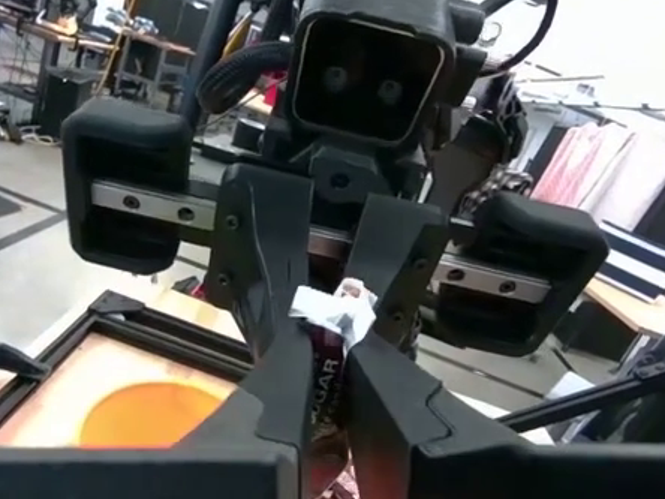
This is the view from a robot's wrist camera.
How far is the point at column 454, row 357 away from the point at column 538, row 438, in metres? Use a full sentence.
A straight line from the point at column 454, row 357 to the point at column 538, row 438 would be 2.41 meters long.
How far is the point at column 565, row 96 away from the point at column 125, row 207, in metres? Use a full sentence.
A straight line from the point at column 565, row 96 to the point at column 125, row 207 would be 5.34 meters long.
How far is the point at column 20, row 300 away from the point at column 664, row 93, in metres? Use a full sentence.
A straight line from the point at column 20, row 300 to the point at column 664, row 93 would be 4.90 meters long.
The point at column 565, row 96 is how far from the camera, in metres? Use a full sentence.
Measured from the camera, the point at column 565, row 96 is 4.81 meters away.
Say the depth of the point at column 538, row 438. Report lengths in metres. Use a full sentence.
In this image, the depth of the point at column 538, row 438 is roughly 0.79 meters.
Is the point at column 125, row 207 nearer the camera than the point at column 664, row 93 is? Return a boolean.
True
